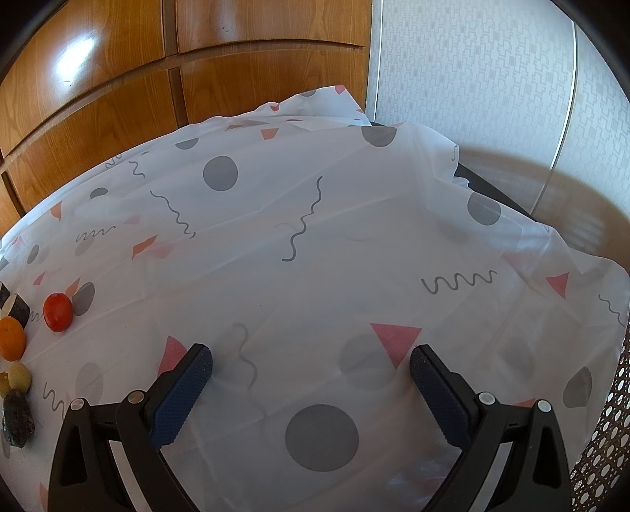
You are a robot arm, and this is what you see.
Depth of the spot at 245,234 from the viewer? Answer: About 16.7 cm.
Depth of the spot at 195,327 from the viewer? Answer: About 12.0 cm.
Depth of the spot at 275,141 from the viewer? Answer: About 17.6 cm.
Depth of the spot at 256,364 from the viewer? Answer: About 10.8 cm.
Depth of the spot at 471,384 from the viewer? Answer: About 9.6 cm.
